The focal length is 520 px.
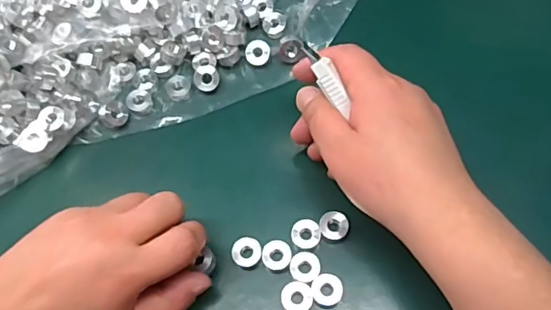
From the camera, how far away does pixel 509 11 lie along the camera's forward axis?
565mm

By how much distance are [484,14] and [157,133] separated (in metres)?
0.41

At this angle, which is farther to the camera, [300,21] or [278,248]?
[300,21]

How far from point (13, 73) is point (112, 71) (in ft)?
0.22

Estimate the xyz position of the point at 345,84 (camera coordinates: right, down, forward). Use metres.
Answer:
(0.039, -0.039, 0.287)

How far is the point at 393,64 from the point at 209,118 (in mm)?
373

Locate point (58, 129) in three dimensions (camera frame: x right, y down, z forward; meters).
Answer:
(-0.147, -0.017, 0.351)

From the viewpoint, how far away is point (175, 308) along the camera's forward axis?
28.8cm

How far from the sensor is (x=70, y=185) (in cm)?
36.9

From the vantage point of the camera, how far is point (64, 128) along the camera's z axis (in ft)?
1.16

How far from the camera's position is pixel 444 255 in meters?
0.24

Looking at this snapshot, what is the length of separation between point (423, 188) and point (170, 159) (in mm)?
178

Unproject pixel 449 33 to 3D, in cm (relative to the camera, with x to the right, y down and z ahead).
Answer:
(20.8, -14.5, 61.9)

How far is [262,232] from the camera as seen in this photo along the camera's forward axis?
1.046 ft

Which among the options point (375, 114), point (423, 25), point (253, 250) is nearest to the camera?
point (375, 114)

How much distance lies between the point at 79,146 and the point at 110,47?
0.252ft

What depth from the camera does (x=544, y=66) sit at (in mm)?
564

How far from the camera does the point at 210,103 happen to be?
0.37 meters

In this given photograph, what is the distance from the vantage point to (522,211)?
62.5cm

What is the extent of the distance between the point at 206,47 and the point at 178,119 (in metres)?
0.06

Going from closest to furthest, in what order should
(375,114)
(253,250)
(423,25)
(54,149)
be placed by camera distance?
(375,114)
(253,250)
(54,149)
(423,25)

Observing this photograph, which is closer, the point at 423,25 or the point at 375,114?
the point at 375,114

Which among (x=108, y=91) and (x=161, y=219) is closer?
(x=161, y=219)
